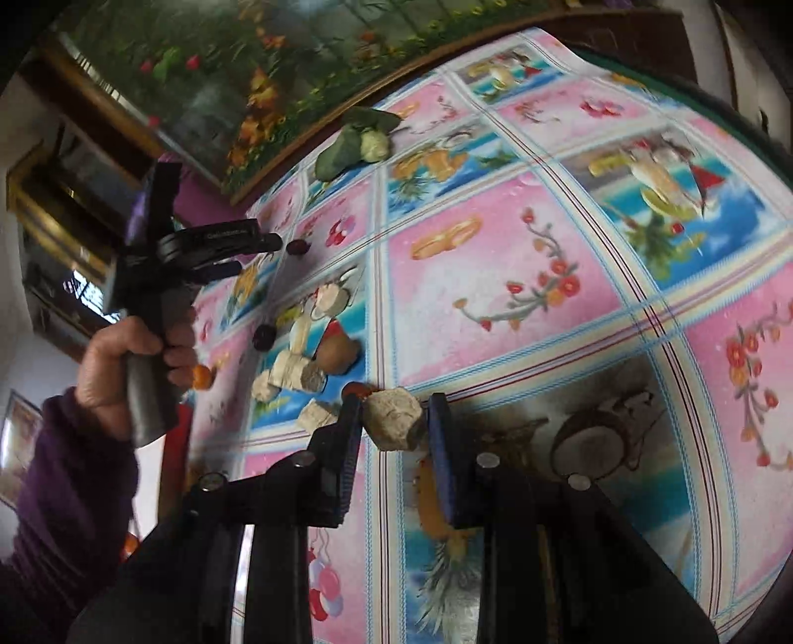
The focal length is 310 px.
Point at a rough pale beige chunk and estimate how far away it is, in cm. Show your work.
Position in the image: (395, 423)
Edge pixels: (388, 390), (399, 450)
Span in the image = sqrt((399 - 388)**2 + (450 - 390)**2) = 61 px
True span ~ 2.4 cm
Distance = focal length * true span / span in the image = 310 * 2.4 / 61 = 12.2 cm
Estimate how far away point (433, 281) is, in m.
0.186
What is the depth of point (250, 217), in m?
0.543
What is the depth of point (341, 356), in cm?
17.9
